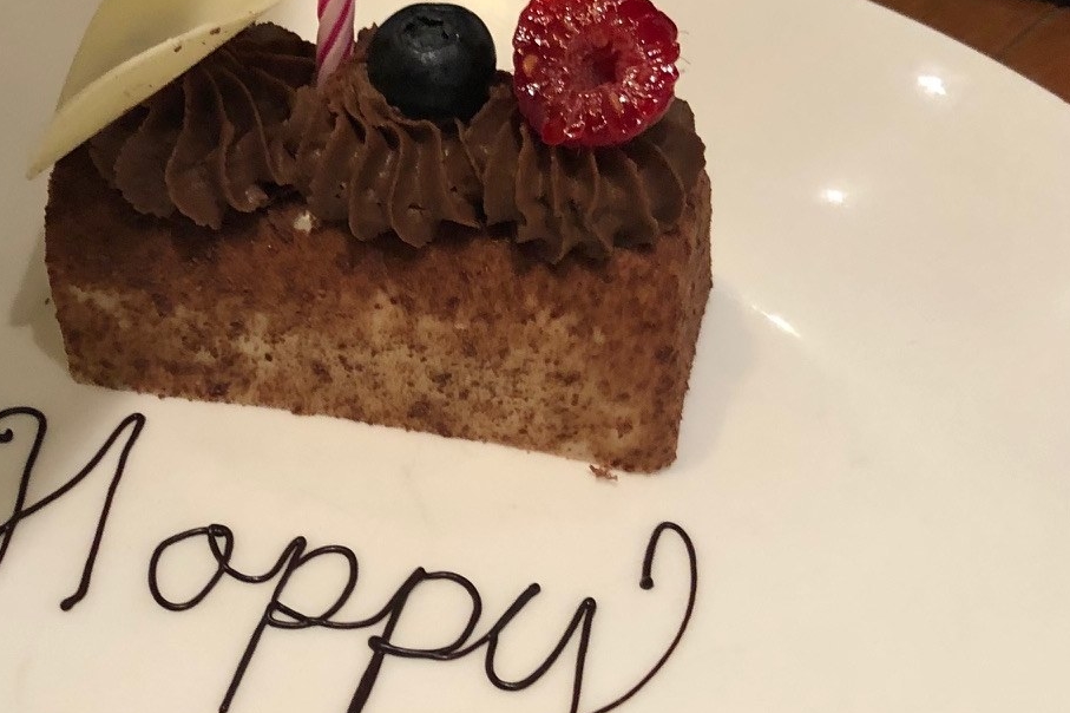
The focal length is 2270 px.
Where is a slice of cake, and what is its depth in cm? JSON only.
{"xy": [391, 222], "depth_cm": 31.9}
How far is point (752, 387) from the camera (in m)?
0.33
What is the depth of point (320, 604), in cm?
31.3
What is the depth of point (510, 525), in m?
0.32
